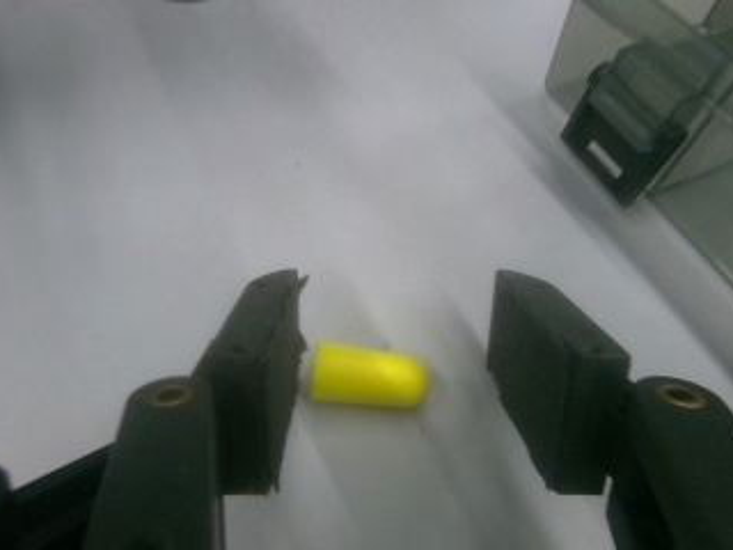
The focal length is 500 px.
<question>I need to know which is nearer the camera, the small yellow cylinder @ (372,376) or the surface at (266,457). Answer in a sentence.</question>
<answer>From the camera's viewpoint, the closer of the small yellow cylinder @ (372,376) and the surface at (266,457) is the surface at (266,457).</answer>
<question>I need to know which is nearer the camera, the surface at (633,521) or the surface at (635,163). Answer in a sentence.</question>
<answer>From the camera's viewpoint, the closer of the surface at (633,521) and the surface at (635,163) is the surface at (633,521).</answer>
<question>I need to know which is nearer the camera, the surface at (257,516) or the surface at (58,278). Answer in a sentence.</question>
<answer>From the camera's viewpoint, the closer of the surface at (257,516) and the surface at (58,278) is the surface at (257,516).</answer>
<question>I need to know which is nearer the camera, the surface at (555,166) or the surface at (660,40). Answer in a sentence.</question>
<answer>From the camera's viewpoint, the closer of the surface at (555,166) and the surface at (660,40) is the surface at (660,40).</answer>
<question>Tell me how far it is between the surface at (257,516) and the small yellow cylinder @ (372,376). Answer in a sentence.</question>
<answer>The surface at (257,516) and the small yellow cylinder @ (372,376) sit about 3.6 centimetres from each other.</answer>
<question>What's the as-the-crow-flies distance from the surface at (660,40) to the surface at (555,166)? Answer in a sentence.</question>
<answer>The straight-line distance between the surface at (660,40) and the surface at (555,166) is 4.1 centimetres.</answer>
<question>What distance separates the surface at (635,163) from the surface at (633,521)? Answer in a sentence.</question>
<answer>The surface at (635,163) and the surface at (633,521) sit about 8.8 centimetres from each other.</answer>
